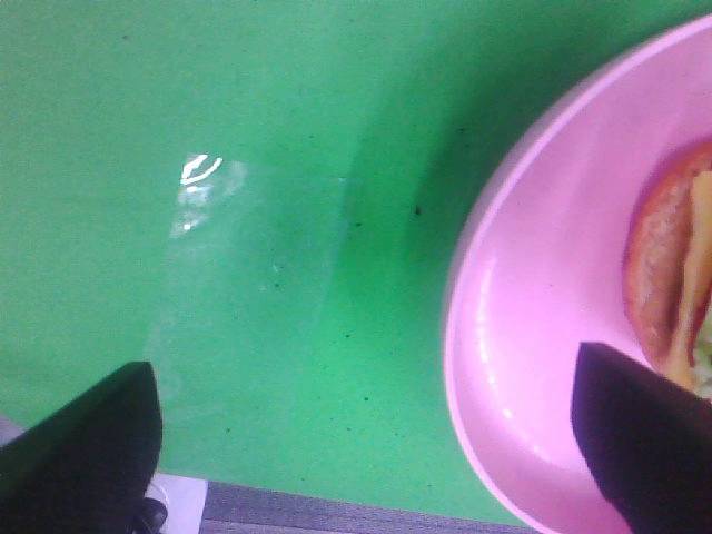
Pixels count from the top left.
How far am I from the burger @ (x=668, y=268), measured at the fingertips, in centimeters?
Answer: 14 cm.
Left or right: which way must the jaws travel to line up with the pink plate @ (x=523, y=334)?
Answer: Right.
How much approach distance remains between the fingertips and the pink plate @ (x=523, y=334), in centimeters?
Answer: 8 cm.
